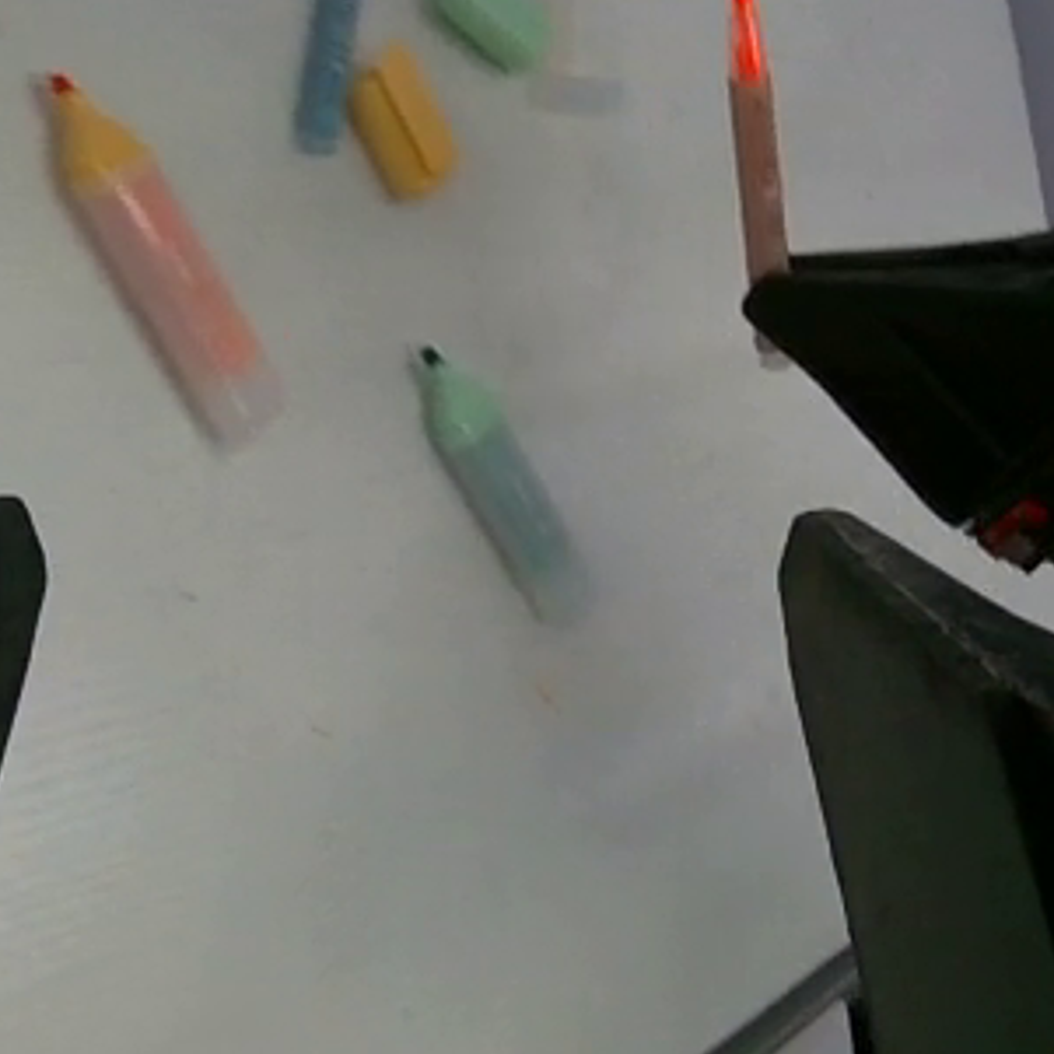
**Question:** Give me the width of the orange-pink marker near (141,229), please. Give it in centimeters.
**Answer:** roughly 2.4 cm

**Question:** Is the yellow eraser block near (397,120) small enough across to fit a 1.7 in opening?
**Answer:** yes

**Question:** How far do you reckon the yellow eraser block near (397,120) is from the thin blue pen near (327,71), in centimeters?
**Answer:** The distance is about 2.5 cm.

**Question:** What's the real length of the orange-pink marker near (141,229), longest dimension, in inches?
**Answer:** It's about 4.1 in long.

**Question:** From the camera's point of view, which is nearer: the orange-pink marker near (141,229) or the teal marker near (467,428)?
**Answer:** The nearer one is the orange-pink marker.

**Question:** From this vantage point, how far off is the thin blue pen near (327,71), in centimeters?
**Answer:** About 39.9 cm.

